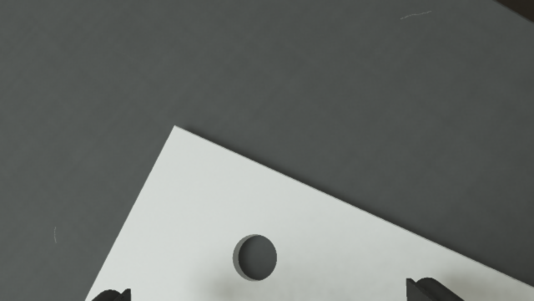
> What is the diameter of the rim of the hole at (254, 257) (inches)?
0.7
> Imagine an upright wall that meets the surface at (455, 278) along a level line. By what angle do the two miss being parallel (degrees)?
90
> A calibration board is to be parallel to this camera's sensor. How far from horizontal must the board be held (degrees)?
18
